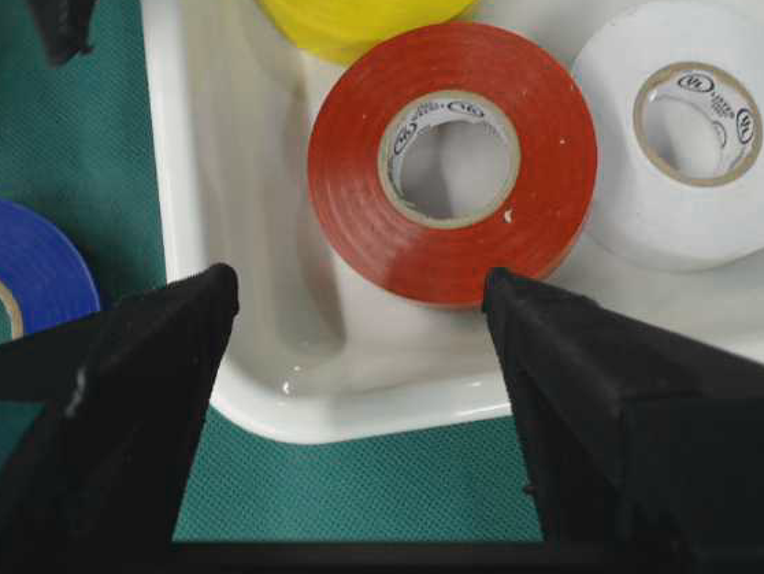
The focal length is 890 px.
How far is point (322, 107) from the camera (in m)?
0.236
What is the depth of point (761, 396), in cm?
9.0
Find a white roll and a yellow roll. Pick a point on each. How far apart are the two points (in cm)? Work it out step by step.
White roll: at (705, 107), depth ≈ 26.5 cm
Yellow roll: at (334, 11), depth ≈ 24.5 cm
Gap across the image ≈ 11.2 cm
Depth gap = 26.5 − 24.5 = 2.0 cm
Straight-line distance = √(gap across the image² + depth gap²) = √(11.2² + 2.0²) = 11.4 cm
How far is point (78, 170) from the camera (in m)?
0.249
